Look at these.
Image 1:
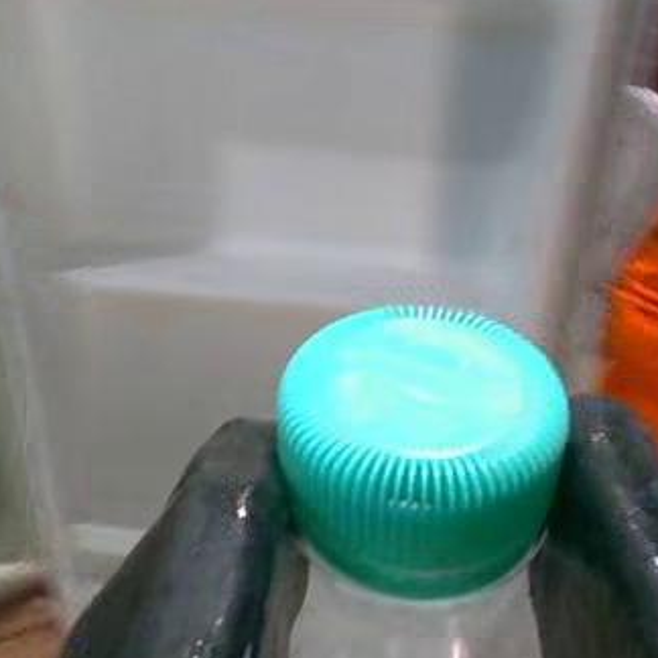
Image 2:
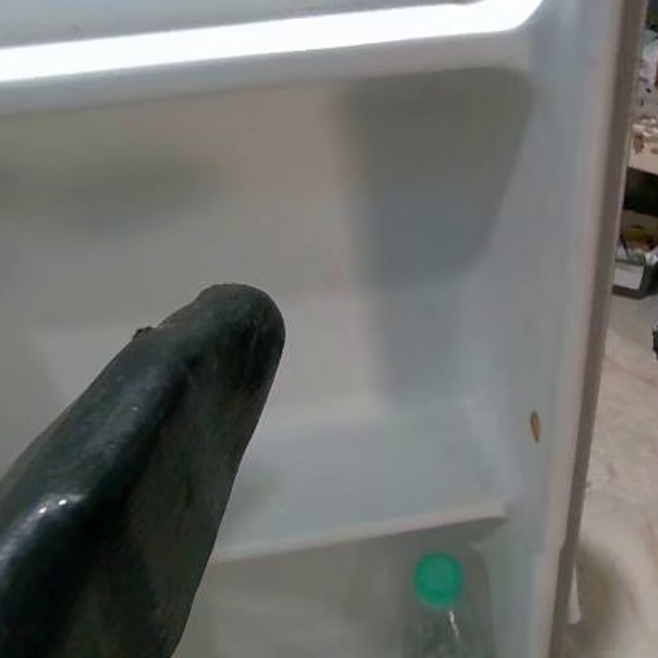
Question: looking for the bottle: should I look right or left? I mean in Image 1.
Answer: right

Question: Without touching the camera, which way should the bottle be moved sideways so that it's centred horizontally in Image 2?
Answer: left

